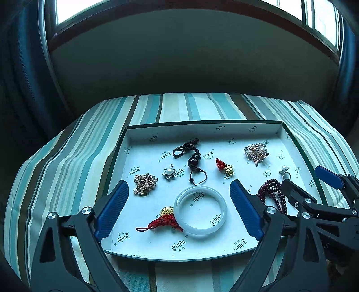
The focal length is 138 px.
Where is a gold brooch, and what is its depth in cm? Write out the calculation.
Position in the image: (144, 184)
Opposite edges: (135, 184), (156, 185)
Size in the image = √((156 − 135)² + (185 − 184)²) = 21 px
Physical size ≈ 2.9 cm
Distance from the camera = focal length × physical size / size in the image = 138 × 2.9 / 21 = 19.1 cm
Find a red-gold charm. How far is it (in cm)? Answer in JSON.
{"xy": [225, 167], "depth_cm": 20.5}
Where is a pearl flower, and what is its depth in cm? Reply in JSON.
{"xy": [169, 172], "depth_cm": 20.4}
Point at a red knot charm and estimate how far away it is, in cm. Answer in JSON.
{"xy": [162, 223], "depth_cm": 14.6}
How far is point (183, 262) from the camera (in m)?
0.099
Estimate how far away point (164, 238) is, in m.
0.143
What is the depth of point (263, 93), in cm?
64.7
